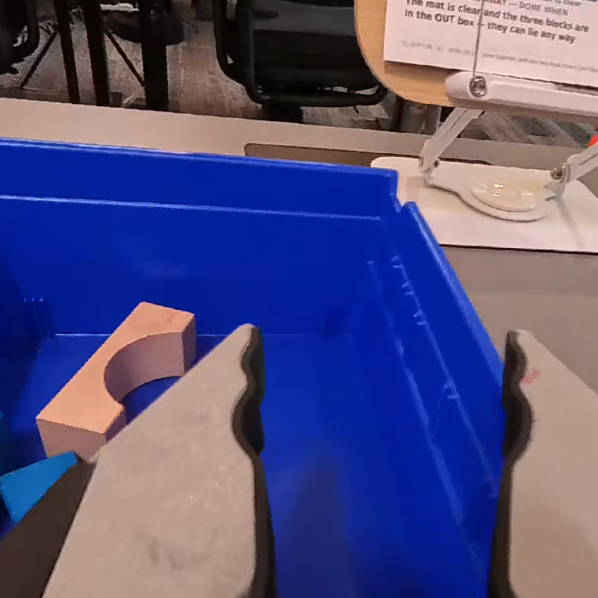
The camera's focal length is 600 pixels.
<question>Camera distance of pixel (325, 578)?</question>
<answer>The depth of pixel (325, 578) is 230 mm.</answer>
<question>Compute the norm of the vector from the wooden arch block seen at (104, 387) to the blue bin seen at (166, 173).</question>
<answer>In the real scene, the wooden arch block seen at (104, 387) and the blue bin seen at (166, 173) are separated by 108 mm, point to point.</answer>
<question>For this photo, is the wooden arch block seen at (104, 387) or pixel (581, 416) closer to the camera?</question>
<answer>Looking at the wooden arch block seen at (104, 387) and pixel (581, 416), the camera sits closer to pixel (581, 416).</answer>
<question>Checking: how far is the blue bin seen at (166, 173) from my camera right now?</question>
<answer>Relative to the camera, the blue bin seen at (166, 173) sits at a depth of 314 mm.</answer>
<question>Distance from camera: which is greater, pixel (564, 154) or pixel (95, 184)?</question>
<answer>Looking at pixel (564, 154) and pixel (95, 184), the one further back is pixel (564, 154).</answer>
<question>depth from camera for pixel (185, 183)</question>
<answer>Measured from the camera, pixel (185, 183) is 317 mm away.</answer>
